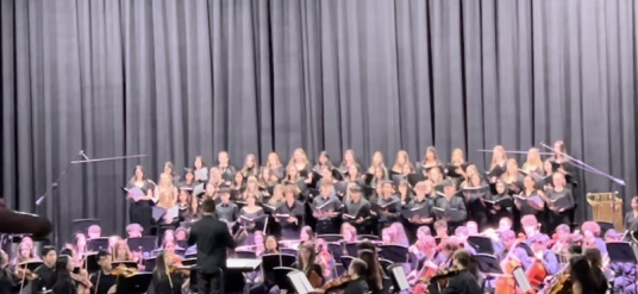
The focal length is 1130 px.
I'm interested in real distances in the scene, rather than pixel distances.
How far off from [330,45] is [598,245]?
5.82 meters

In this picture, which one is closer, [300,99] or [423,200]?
[423,200]

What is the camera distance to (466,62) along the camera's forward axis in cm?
1505

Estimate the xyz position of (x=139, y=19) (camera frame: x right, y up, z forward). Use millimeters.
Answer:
(-2556, 1823, 16235)

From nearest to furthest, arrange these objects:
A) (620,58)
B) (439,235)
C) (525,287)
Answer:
(525,287)
(439,235)
(620,58)

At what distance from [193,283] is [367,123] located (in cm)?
507

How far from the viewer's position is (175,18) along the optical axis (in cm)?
1613

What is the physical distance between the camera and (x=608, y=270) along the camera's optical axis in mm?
11270

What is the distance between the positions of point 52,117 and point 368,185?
5.26 metres

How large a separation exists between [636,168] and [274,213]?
4.74 metres

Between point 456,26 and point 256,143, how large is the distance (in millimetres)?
3234

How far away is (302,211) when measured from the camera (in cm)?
1328

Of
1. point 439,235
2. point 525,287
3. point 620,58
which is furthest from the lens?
point 620,58

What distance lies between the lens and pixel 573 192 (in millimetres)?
13007

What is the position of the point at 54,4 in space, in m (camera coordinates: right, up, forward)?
(-3.75, 2.03, 16.17)

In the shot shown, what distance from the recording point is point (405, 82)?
15.2m

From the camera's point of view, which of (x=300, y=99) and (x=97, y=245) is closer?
(x=97, y=245)

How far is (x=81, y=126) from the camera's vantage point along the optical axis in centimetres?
1617

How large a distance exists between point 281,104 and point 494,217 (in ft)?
12.9

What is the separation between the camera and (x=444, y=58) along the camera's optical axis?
15.1 meters

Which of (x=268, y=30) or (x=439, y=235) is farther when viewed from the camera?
(x=268, y=30)

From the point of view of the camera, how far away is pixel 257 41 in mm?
15740

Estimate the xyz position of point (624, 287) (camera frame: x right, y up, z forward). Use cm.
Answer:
(314, -145, 1148)
